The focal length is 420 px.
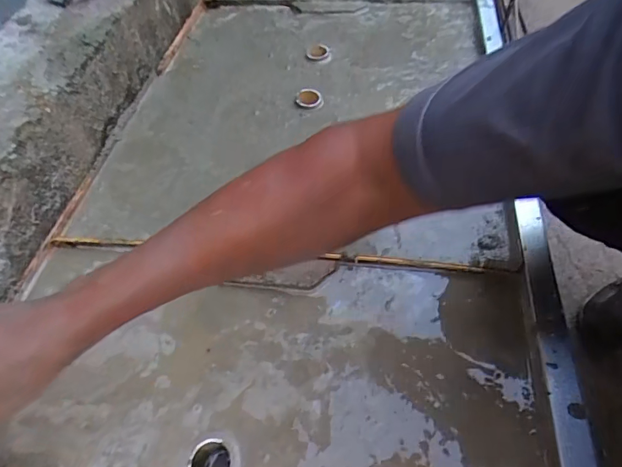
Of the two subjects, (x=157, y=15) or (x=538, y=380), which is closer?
(x=538, y=380)

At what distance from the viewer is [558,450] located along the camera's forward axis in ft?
1.20

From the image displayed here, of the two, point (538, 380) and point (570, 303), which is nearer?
point (538, 380)

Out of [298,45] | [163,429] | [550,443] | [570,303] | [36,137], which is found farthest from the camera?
[298,45]

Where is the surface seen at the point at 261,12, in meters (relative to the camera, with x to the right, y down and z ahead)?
(-0.103, -0.455, 0.865)

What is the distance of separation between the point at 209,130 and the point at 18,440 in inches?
18.25

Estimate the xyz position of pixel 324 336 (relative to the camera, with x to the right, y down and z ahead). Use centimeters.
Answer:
(1.5, 11.1, 45.2)

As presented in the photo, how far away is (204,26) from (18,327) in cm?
73.2

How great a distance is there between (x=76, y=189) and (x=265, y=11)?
531 mm

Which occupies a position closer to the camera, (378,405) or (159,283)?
(159,283)

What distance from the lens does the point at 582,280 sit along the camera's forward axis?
63.7cm

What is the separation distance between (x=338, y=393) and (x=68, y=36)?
25.47 inches

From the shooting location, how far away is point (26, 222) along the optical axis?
0.52 metres

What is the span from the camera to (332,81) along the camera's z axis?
0.70 metres

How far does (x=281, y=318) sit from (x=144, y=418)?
0.17m

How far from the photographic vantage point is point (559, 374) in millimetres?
390

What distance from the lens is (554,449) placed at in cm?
36.8

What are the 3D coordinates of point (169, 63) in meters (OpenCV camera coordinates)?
(-0.268, -0.321, 0.793)

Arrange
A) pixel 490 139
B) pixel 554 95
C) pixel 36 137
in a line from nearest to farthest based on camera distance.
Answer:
1. pixel 554 95
2. pixel 490 139
3. pixel 36 137

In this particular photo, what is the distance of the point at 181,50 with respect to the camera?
2.710ft

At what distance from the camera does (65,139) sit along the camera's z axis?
0.57m

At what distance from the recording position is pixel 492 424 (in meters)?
0.39

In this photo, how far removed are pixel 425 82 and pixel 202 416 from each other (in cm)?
61.8
